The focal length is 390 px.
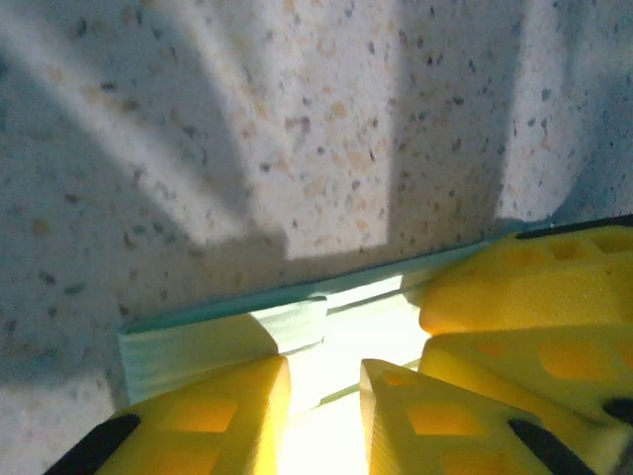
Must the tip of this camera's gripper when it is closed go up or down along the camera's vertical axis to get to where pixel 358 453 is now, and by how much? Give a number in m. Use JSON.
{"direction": "down", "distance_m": 0.039}

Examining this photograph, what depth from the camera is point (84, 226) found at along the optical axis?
0.216 ft

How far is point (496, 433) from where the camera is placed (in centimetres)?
5.8

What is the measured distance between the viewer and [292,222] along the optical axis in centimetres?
8.6

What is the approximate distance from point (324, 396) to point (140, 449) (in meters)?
0.064

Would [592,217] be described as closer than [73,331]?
No

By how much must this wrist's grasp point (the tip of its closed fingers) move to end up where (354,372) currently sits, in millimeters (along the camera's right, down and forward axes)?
(10, 6, 21)

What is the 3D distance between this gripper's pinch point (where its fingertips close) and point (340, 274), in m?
0.026

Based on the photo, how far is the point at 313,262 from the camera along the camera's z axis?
0.303 feet

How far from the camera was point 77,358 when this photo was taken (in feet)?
0.237

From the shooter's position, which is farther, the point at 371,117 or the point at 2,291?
the point at 371,117

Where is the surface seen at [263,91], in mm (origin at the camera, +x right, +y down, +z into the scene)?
(-10, -28, 74)

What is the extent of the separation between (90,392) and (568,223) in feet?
0.532

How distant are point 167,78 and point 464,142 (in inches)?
3.03

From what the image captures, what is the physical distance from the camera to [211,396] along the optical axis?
2.77 inches

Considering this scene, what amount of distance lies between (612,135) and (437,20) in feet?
0.326

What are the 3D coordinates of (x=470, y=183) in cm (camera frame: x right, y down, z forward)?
(4.5, -1.5, 11.1)

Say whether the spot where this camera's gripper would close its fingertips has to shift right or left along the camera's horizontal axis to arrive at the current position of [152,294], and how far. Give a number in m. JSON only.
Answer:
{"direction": "left", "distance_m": 0.034}

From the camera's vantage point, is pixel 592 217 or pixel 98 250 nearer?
pixel 98 250

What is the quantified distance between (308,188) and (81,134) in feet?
0.143

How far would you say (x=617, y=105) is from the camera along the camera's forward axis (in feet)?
0.449

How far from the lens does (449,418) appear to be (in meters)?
0.069

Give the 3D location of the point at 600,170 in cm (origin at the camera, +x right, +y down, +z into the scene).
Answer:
(10.9, -2.5, 14.6)

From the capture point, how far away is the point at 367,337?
111 mm

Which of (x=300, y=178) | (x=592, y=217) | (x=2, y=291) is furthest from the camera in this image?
(x=592, y=217)

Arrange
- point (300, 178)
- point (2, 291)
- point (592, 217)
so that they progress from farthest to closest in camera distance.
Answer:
point (592, 217) → point (300, 178) → point (2, 291)

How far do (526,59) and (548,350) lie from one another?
0.260 ft
